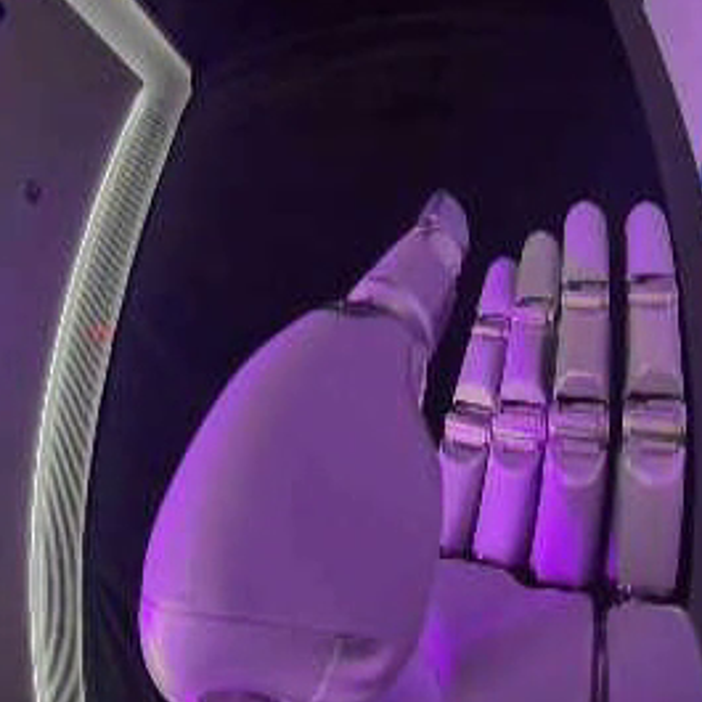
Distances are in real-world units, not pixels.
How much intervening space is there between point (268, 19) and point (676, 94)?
1390 mm

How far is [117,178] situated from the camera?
46.05 inches

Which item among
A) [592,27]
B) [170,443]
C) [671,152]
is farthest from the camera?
[170,443]

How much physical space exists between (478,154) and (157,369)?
0.94 meters

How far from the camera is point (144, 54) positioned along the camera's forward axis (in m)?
1.17

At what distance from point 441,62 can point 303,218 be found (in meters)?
0.46

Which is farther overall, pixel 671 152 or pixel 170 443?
pixel 170 443

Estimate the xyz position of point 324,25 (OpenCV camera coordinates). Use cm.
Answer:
(-11.3, -85.5, 102.2)

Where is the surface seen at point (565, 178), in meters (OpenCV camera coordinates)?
(0.398, -0.264, 0.578)

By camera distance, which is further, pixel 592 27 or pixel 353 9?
pixel 353 9

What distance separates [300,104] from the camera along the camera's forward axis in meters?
0.96

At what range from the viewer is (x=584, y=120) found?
0.58 meters

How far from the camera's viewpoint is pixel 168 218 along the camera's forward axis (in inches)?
44.75

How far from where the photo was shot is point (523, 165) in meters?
0.62

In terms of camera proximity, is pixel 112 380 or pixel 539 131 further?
pixel 112 380

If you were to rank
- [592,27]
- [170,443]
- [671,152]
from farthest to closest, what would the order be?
[170,443] → [592,27] → [671,152]

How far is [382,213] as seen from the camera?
74.4 cm

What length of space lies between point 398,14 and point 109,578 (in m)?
1.62

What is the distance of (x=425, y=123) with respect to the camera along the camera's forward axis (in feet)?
2.46

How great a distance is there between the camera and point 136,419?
0.99 meters

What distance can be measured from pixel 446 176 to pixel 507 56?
309mm

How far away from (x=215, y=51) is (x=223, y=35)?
8.3 centimetres

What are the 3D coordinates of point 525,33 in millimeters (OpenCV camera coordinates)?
(400, -621, 680)
